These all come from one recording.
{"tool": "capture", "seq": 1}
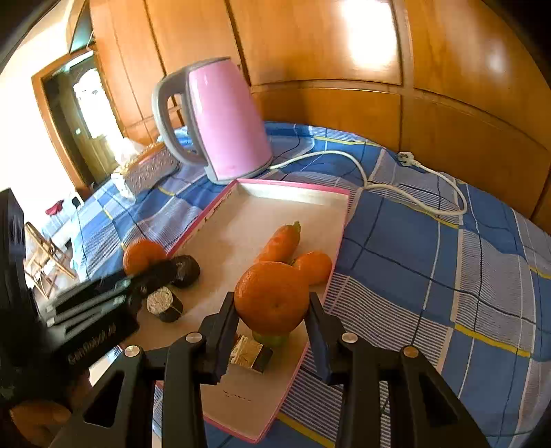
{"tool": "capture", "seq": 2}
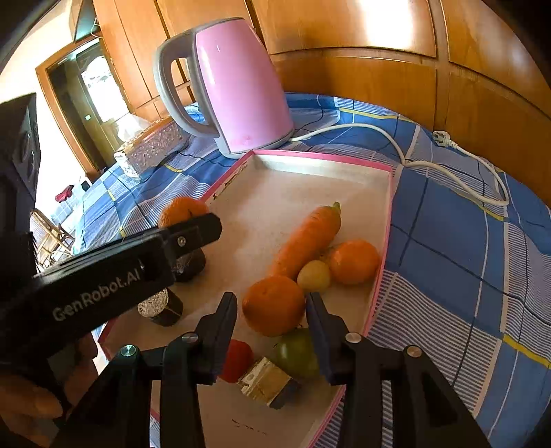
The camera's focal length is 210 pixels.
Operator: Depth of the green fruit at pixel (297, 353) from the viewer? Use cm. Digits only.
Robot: 10.8
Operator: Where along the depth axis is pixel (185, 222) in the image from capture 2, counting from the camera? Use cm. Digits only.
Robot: 11.2
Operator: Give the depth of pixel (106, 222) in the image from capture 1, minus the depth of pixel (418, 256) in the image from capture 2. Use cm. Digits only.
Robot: 27.6
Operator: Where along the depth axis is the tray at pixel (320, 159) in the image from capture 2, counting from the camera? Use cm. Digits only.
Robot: 22.9
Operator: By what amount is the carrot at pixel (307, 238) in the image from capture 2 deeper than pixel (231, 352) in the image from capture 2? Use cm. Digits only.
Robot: 4.4
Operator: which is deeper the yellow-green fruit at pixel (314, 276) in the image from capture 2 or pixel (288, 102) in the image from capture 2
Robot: pixel (288, 102) in the image from capture 2
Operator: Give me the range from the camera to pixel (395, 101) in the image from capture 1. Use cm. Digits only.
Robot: 29.1
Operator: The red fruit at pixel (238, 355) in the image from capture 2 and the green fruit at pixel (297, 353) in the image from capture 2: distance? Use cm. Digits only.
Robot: 3.8
